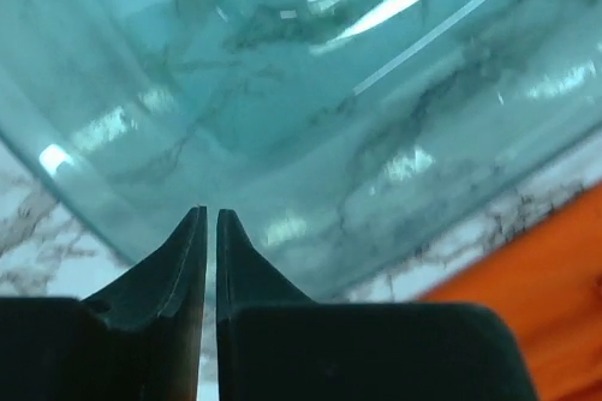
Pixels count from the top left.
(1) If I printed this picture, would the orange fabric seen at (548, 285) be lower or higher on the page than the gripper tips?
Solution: In the picture, the orange fabric seen at (548, 285) appears lower than the gripper tips.
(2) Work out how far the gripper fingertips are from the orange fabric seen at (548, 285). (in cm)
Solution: The orange fabric seen at (548, 285) is 22.3 cm away.
